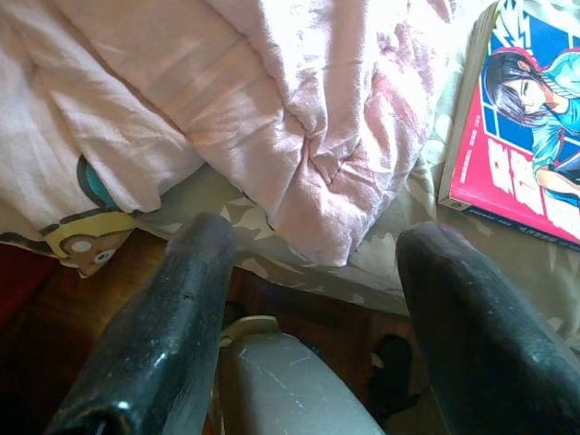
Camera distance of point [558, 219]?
9.8 in.
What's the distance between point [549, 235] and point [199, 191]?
9.2 in.
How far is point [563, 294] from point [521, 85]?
6.2 in.
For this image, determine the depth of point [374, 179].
8.7 in.
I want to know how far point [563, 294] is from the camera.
10.8 in.
